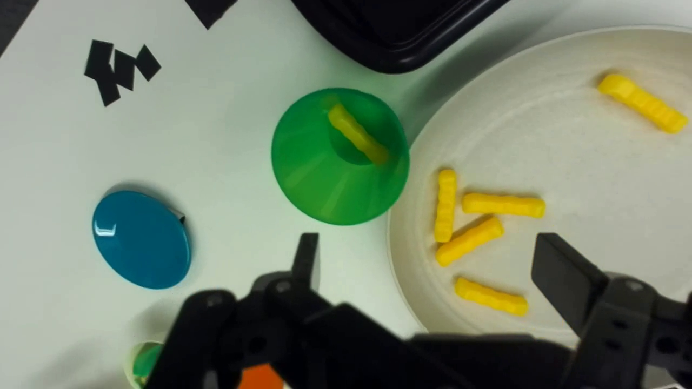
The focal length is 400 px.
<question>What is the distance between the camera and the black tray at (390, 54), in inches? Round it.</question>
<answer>about 9in</answer>
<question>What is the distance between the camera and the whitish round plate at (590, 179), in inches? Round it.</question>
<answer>about 10in</answer>
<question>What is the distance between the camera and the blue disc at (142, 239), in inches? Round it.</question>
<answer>about 14in</answer>
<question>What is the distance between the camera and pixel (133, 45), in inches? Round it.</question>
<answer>about 12in</answer>
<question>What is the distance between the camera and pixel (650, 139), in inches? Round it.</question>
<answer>about 10in</answer>
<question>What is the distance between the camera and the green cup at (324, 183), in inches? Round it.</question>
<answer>about 10in</answer>
